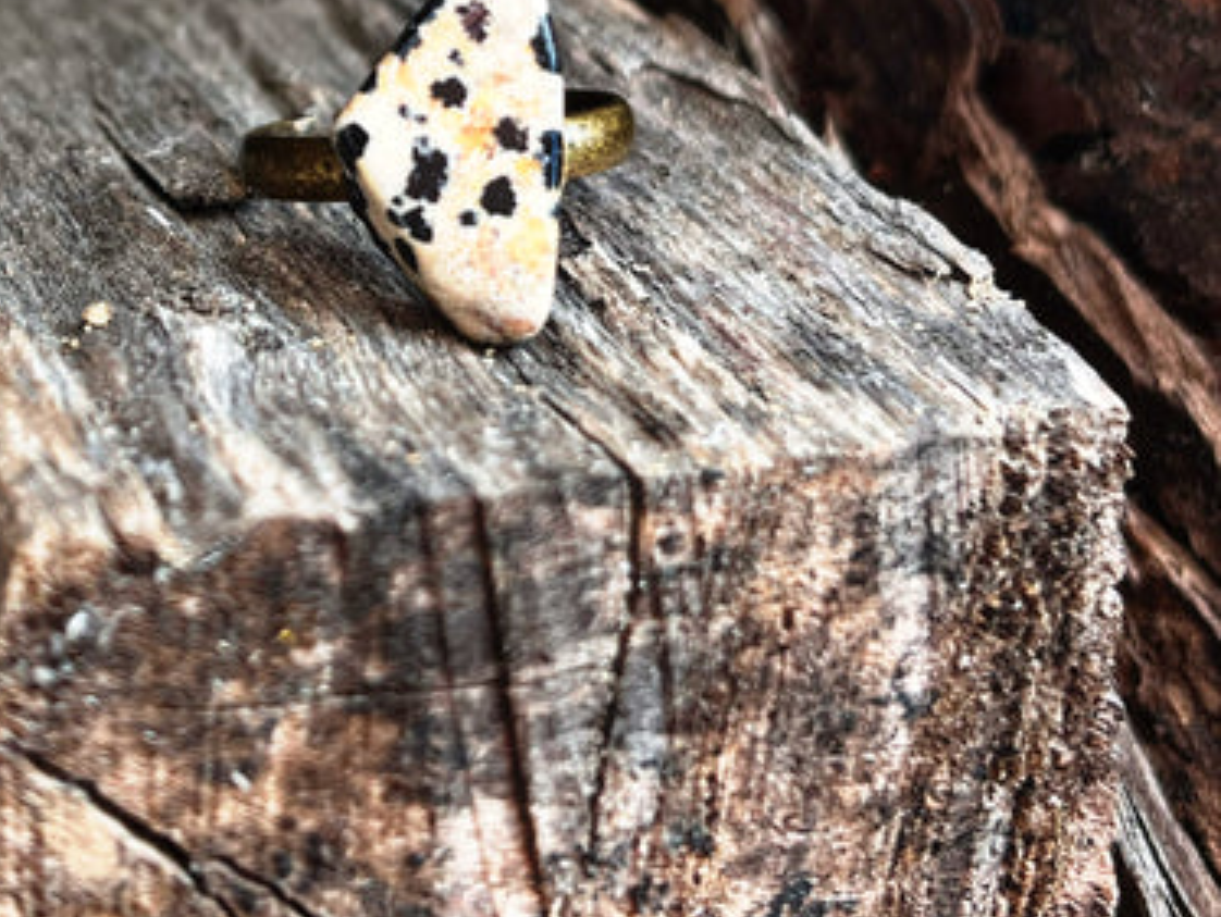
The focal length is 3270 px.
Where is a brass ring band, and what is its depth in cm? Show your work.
Location: (324, 174)
Edges: (243, 168), (631, 128)
Span in pixels = √((631 - 243)² + (168 - 128)²) = 390 px
Real span ≈ 2.1 cm
Distance = focal length · real span / span in pixels = 3270 · 2.1 / 390 = 17.6 cm
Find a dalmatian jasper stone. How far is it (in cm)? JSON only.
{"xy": [468, 145], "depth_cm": 16.5}
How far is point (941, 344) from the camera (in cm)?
16.3
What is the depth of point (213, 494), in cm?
15.1
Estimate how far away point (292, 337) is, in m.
0.164
